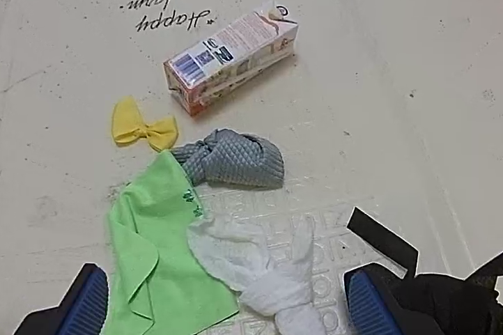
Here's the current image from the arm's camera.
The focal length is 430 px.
- Cutting away the image from the top down, is the knotted tissue gone before the bow?
= no
- The arm must reach the knotted tissue, starting from the bow; which direction across the image is that, left or right?
= right
- If the camera image were flipped horizontally, on which side of the bow would the knotted tissue appear, right or left?
= left
- In the picture, is moving to the flat cloth @ (x=159, y=274) from the centre a move away from or towards the right edge?
= away from
